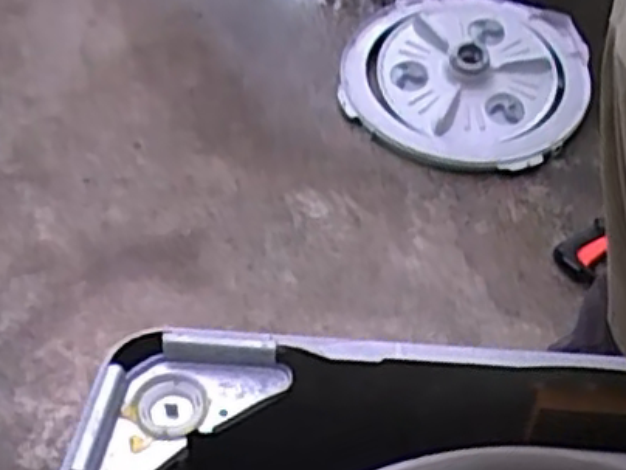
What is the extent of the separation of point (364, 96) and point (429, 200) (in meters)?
0.272

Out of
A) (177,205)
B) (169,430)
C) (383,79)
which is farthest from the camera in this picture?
(383,79)

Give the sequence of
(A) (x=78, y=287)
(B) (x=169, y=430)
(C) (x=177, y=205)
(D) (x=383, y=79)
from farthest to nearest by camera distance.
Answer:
(D) (x=383, y=79) > (C) (x=177, y=205) > (A) (x=78, y=287) > (B) (x=169, y=430)

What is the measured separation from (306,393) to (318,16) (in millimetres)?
1733

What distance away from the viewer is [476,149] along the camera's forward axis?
1740 millimetres

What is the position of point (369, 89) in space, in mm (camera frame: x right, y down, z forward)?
(108, -279, 1806)

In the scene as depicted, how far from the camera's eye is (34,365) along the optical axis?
1387mm

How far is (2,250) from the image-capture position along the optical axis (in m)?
1.571

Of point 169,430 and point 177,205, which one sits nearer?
point 169,430

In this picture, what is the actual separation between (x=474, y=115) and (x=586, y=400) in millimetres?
1282

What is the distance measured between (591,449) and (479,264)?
1.047 meters

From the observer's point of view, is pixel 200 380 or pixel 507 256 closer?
pixel 200 380

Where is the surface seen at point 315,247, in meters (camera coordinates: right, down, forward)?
(0.004, 0.020, 1.546)

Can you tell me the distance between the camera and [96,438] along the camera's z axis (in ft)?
1.533

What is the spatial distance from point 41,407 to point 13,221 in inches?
15.44

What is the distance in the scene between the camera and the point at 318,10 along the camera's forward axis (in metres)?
2.152

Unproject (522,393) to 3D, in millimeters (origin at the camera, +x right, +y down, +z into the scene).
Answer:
(119, 90, 531)

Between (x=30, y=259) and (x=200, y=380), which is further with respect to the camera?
(x=30, y=259)

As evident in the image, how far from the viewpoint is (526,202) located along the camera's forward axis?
1670mm

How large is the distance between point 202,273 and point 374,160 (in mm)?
433

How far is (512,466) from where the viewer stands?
52.3 cm

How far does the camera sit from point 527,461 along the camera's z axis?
52.4 cm

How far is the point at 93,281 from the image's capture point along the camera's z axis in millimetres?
1454
